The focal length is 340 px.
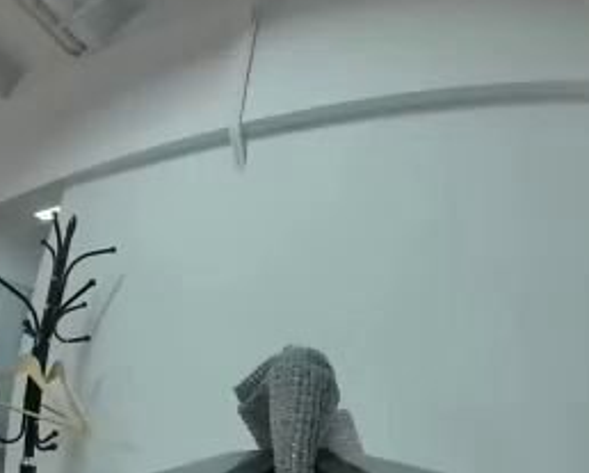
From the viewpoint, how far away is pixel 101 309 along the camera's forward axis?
1171 mm

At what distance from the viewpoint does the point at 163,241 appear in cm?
120.6

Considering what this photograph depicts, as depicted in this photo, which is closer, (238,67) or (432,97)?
(432,97)

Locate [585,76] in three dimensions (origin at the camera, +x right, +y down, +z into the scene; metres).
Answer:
(0.919, -0.541, 0.885)

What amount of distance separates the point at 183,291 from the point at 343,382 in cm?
58.7

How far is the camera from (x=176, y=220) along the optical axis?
1226 mm

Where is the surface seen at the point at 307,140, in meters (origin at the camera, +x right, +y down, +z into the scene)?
(0.043, -0.332, 1.190)

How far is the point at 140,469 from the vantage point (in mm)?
847

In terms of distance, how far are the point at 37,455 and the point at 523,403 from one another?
1637mm

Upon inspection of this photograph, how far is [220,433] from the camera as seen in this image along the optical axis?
2.720ft

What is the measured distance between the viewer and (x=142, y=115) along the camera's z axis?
5.076 feet

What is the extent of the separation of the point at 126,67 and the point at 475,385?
2.301 m

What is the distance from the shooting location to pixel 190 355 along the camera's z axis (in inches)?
37.99

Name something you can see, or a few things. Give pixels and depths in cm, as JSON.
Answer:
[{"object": "cloth", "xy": [293, 462], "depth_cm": 8.9}]

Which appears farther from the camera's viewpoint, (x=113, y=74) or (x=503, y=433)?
(x=113, y=74)

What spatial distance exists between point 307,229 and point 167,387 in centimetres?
63.8

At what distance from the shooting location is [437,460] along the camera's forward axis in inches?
25.41

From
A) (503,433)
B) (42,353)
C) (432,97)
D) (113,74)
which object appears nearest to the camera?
(503,433)
